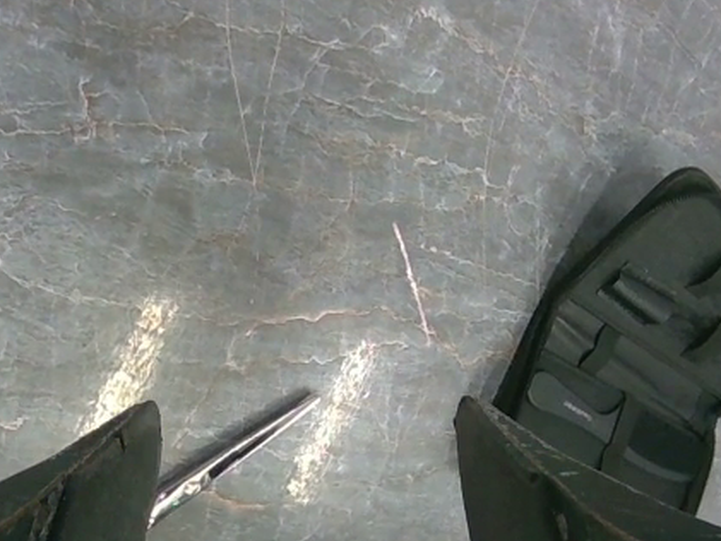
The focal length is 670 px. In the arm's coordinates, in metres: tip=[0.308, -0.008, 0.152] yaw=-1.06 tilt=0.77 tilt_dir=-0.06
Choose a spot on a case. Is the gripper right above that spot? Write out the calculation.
Case: at (684, 317)
Going straight down, the gripper lands at: (145, 298)
Gap right in the picture ≈ 0.323 m
Gap up in the picture ≈ -0.041 m
Picture right, in the arm's axes = (cos(yaw), sin(yaw)) = (cos(-1.06), sin(-1.06)) = (0.489, -0.872)
Picture up, in the arm's axes = (-sin(yaw), cos(yaw)) = (0.872, 0.489)
Move = gap right · picture right + gap up · picture up = 0.323 · (0.489, -0.872) + (-0.041) · (0.872, 0.489) = (0.122, -0.302) m
New position = tip + move = (0.308, -0.008) + (0.122, -0.302) = (0.430, -0.310) m
Distance to move = √(0.122² + (-0.302)²) = 0.326 m
Lined up (within 0.02 m)? 0.326 ≥ 0.02, so no
